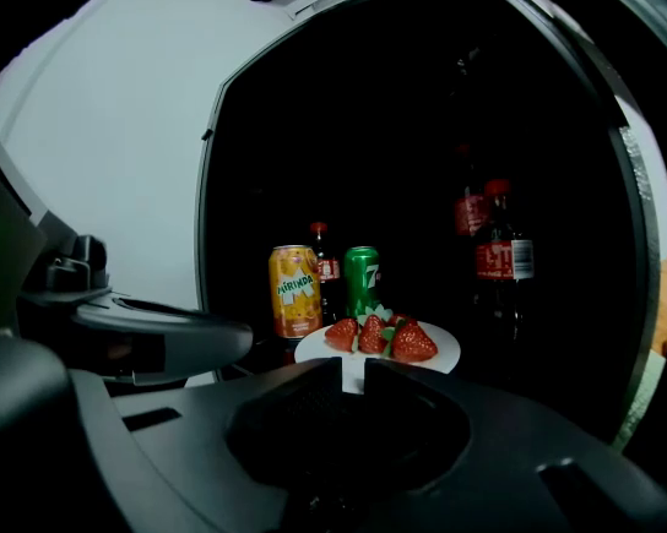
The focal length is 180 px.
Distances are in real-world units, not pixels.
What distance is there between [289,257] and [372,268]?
122 millimetres

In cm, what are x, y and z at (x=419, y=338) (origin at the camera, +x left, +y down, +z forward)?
(-6.6, 5.6, 12.8)

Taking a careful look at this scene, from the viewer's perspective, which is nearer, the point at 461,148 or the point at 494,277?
the point at 494,277

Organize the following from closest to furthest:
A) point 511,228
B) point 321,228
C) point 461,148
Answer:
point 511,228 → point 461,148 → point 321,228

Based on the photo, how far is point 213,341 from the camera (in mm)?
90

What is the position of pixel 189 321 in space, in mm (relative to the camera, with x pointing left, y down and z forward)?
(76, 28, 83)

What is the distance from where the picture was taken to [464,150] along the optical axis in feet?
0.579

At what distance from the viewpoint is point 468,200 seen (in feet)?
0.573

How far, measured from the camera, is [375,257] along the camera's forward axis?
0.271 metres

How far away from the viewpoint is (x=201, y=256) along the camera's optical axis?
17.8 centimetres

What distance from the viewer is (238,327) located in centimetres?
10.7

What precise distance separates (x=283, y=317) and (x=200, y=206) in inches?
6.20

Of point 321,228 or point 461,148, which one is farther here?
point 321,228

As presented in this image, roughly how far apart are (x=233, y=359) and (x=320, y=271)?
181 mm

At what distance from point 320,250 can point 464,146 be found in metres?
0.245

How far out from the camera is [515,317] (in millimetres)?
112

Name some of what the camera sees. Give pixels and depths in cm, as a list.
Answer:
- orange can (293, 291): 20.8 cm
- white plate (439, 357): 12.2 cm
- green can (361, 283): 27.1 cm
- strawberries (381, 338): 14.8 cm

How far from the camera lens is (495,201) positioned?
0.422 ft
